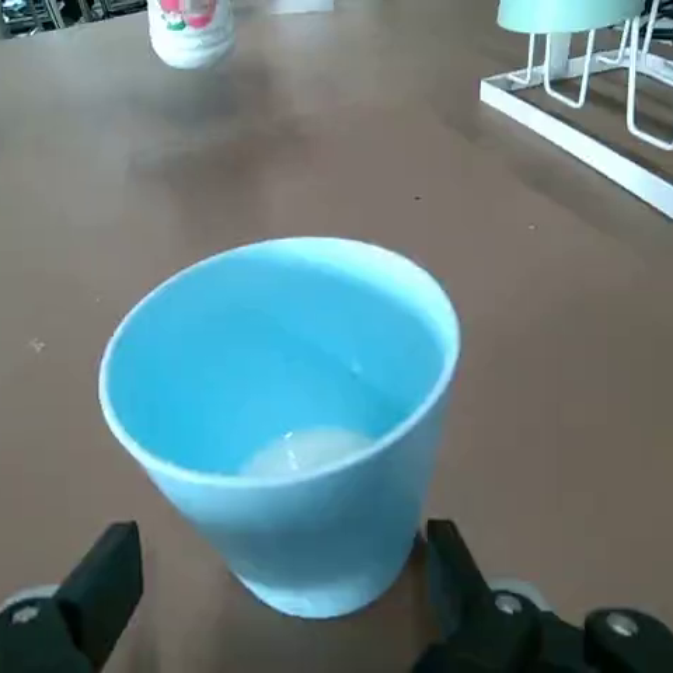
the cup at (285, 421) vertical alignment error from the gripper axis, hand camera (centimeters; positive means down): -2.5
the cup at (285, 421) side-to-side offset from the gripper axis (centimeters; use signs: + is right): -0.2
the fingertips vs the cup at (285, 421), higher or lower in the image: lower
